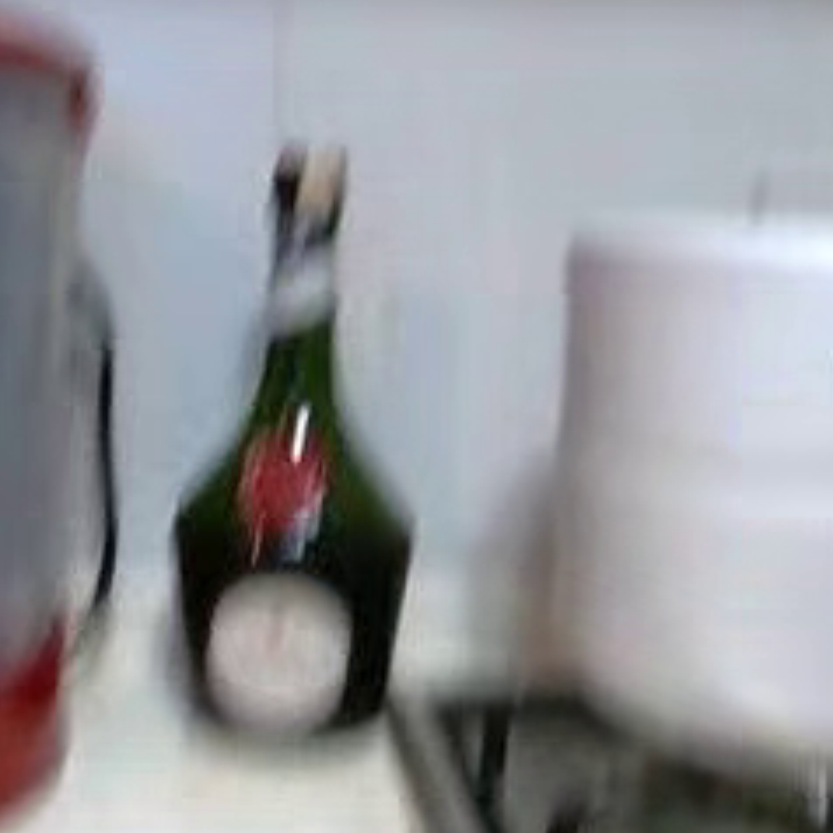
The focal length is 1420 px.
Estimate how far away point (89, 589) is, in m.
0.614
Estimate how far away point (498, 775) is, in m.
0.503
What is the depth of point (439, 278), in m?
0.665
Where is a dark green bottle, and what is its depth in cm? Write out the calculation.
Location: (288, 533)
Endpoints: (294, 148), (294, 736)
Span in pixels = 736 − 148 = 588 px
Actual span ≈ 23.0 cm
Distance from the camera = focal length × actual span / span in pixels = 1420 × 23.0 / 588 = 55.5 cm
